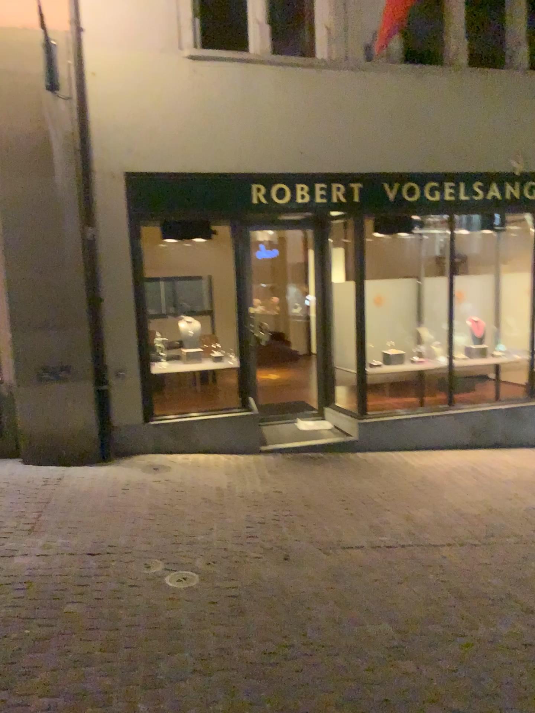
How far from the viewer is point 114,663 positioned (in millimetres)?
2598

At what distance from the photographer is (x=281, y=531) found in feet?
13.8

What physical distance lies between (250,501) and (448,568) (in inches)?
65.6

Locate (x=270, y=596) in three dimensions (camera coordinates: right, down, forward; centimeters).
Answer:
(2, 137, 328)

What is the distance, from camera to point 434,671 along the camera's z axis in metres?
2.67

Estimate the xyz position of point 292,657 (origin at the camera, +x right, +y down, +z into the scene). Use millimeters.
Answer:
(120, 1417, 2719)

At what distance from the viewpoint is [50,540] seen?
386 cm

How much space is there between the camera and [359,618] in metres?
3.09

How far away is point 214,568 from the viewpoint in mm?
3600

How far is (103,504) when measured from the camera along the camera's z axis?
453cm

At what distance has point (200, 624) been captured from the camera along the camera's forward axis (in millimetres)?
2959

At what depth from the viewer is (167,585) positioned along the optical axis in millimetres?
3348

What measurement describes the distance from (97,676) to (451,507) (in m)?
3.21

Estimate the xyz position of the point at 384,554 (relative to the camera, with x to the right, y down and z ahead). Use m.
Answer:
(0.78, 1.35, 3.90)
